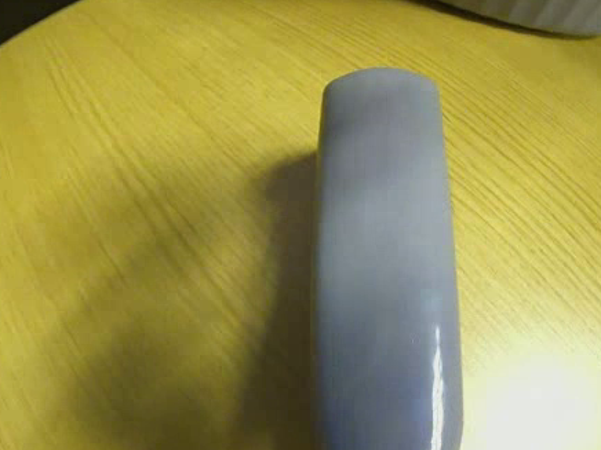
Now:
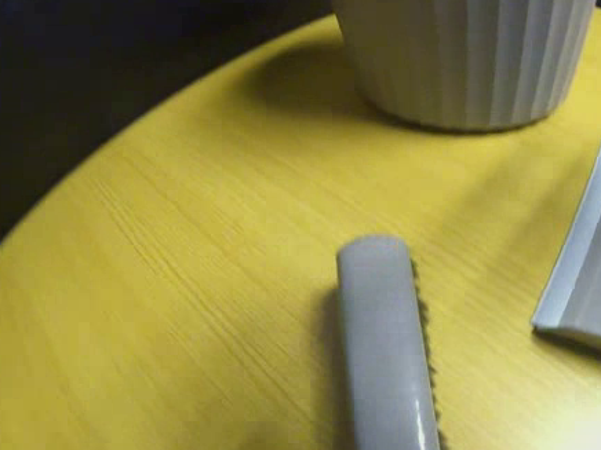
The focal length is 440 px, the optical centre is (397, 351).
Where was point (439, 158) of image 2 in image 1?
[468, 38]
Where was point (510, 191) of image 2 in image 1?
[551, 91]
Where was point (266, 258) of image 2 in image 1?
[222, 105]
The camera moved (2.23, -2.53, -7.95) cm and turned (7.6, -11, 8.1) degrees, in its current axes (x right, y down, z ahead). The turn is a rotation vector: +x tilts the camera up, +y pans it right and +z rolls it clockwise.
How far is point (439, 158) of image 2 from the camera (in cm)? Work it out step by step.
Same point in image 1: (468, 38)
Lens distortion: too large to triangulate
Estimated depth ≈ 28.4 cm
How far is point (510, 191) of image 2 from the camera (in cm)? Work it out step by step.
Same point in image 1: (551, 91)
Lens distortion: too large to triangulate
Estimated depth ≈ 27.0 cm
